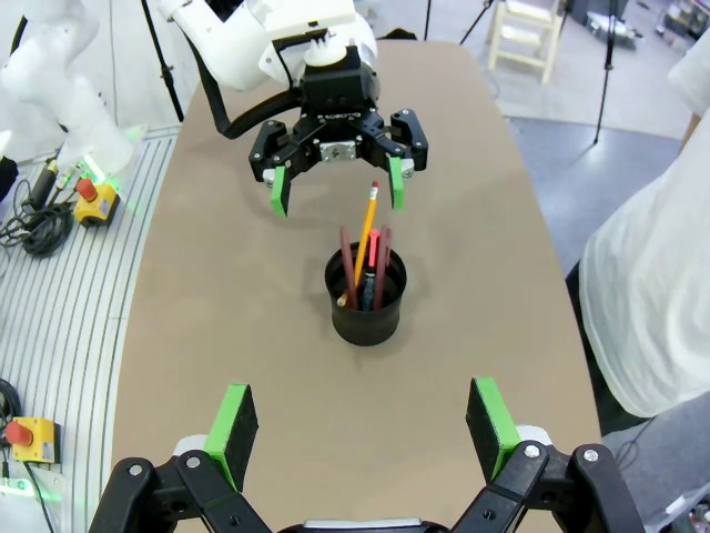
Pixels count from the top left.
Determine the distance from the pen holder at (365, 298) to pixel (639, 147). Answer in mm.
Approximately 2490 mm
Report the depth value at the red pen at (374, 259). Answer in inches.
Approximately 16.6 in
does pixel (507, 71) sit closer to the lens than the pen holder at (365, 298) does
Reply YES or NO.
NO
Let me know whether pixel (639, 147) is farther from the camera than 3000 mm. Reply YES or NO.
NO
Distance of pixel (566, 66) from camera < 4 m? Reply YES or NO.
YES
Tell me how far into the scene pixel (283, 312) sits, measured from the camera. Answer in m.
Approximately 0.496 m
